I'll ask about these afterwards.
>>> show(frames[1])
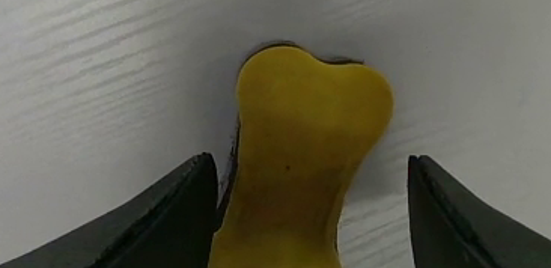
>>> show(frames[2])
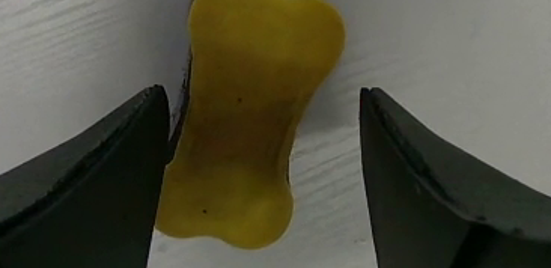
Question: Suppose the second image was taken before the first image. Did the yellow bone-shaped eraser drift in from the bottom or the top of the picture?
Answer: the top

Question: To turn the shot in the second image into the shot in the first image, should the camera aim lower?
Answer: no

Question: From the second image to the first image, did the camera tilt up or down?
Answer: up

